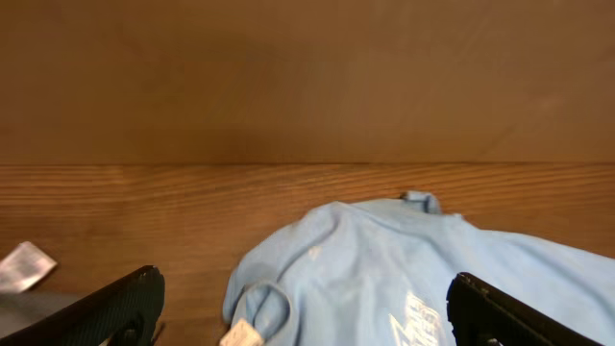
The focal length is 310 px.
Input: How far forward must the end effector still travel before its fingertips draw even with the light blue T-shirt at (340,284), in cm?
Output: 16.8 centimetres
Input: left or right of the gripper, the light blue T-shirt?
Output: right
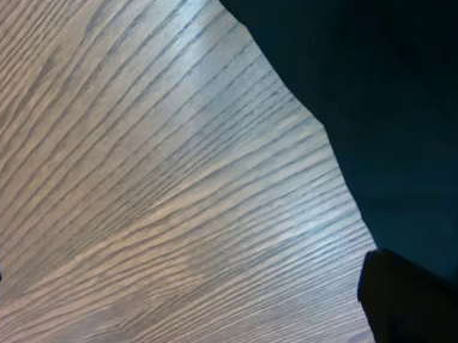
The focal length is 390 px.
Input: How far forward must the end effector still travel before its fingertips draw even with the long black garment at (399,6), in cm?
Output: 9.9 centimetres
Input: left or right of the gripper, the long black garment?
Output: right
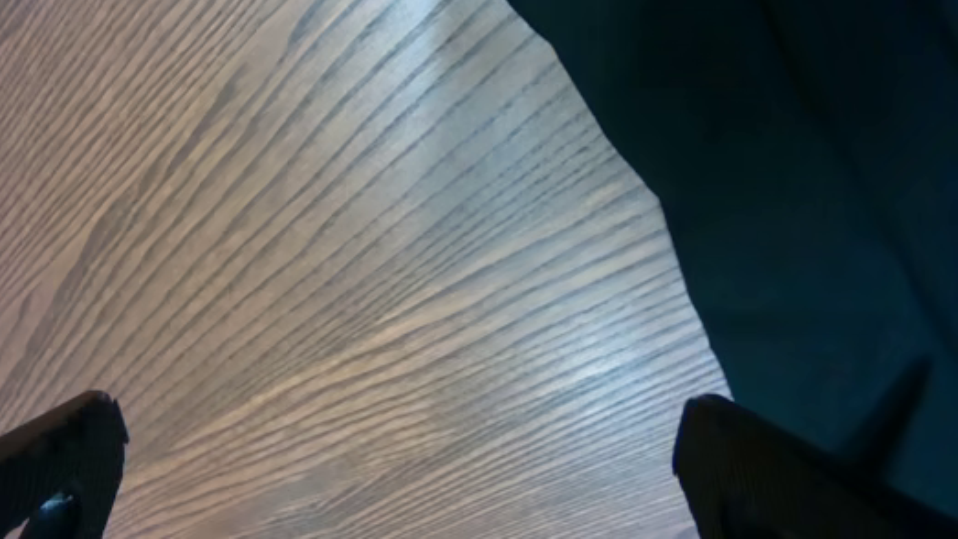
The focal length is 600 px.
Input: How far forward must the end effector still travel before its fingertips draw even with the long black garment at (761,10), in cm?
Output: 9.8 centimetres
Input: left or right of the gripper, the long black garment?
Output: right
